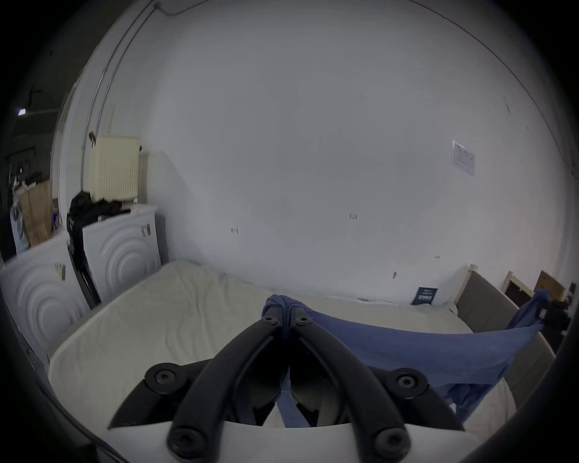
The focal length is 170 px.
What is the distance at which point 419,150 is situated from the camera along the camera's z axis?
2.208 feet

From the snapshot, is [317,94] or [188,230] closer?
[317,94]

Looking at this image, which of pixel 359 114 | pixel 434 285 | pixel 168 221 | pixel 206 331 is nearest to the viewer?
pixel 206 331

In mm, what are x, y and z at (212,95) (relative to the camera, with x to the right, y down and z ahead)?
(-484, -861, 783)

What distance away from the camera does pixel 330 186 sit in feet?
2.705

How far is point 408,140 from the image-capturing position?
674mm

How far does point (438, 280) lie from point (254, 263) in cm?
120.9

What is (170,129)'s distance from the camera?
35.20 inches

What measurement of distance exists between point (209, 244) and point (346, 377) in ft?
3.782

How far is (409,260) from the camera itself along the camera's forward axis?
2.737 feet

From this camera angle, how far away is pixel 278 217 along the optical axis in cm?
91.6

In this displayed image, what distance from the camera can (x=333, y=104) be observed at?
2.302ft

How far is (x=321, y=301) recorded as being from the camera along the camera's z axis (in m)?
0.875

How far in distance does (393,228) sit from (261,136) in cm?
85.9

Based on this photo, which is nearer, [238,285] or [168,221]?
[238,285]

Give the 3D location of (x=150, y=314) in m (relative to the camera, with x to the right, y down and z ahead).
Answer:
(-0.602, 0.355, 0.526)

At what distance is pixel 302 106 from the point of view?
73.4cm

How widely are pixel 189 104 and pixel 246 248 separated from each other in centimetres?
107.0

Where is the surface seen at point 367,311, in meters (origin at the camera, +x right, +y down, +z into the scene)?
(0.422, 0.430, 0.810)

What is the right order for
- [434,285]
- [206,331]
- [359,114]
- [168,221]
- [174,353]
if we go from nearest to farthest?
[174,353] < [206,331] < [359,114] < [434,285] < [168,221]

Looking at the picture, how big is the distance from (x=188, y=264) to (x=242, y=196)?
55.2 centimetres

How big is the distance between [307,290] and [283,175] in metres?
0.673
